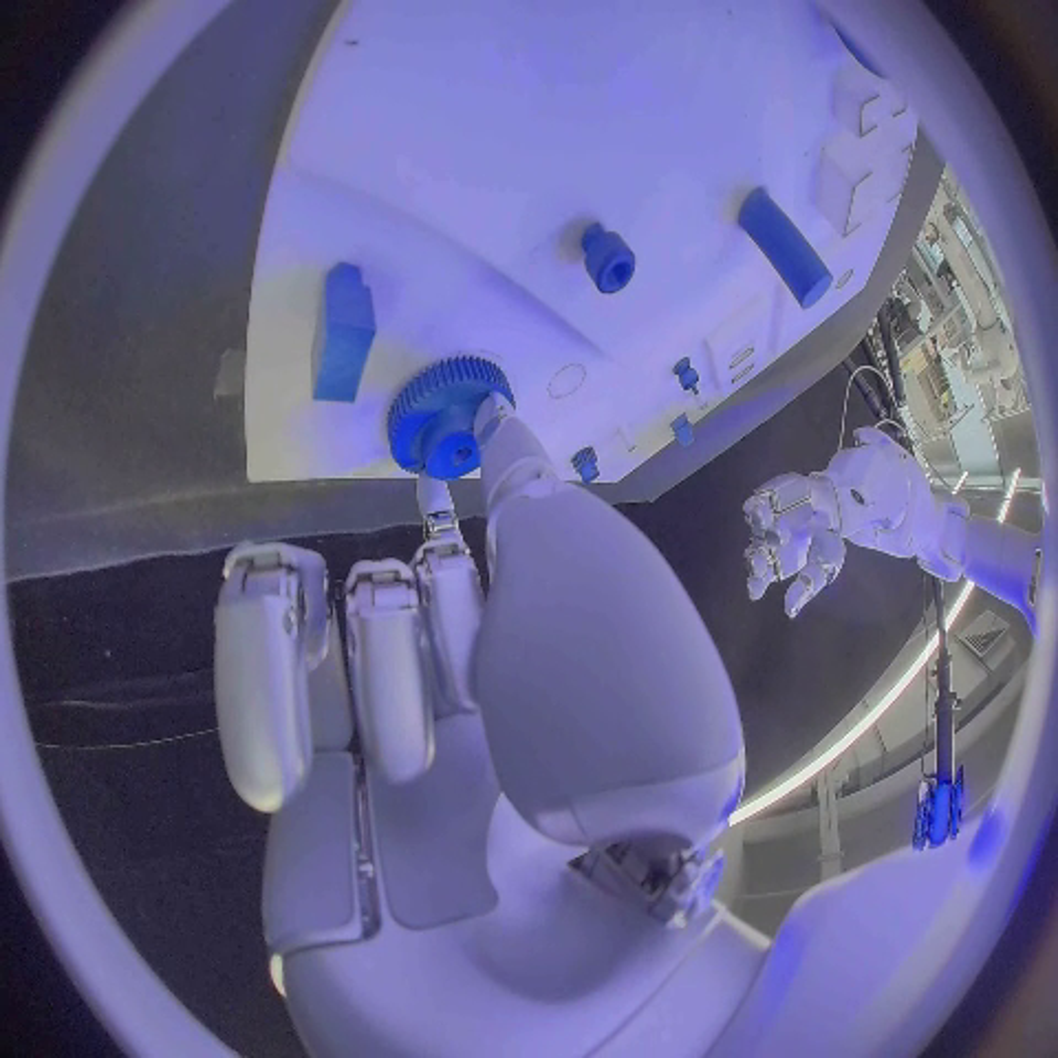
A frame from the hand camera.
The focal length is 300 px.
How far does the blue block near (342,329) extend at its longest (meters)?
The estimate for the length of the blue block near (342,329) is 0.032 meters.
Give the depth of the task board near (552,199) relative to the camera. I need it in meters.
From where the picture was taken, the task board near (552,199) is about 0.059 meters away.
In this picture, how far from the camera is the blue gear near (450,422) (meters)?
The camera sees the blue gear near (450,422) at a depth of 0.118 meters.
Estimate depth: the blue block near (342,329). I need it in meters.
The z-distance from the camera to the blue block near (342,329) is 0.054 meters.
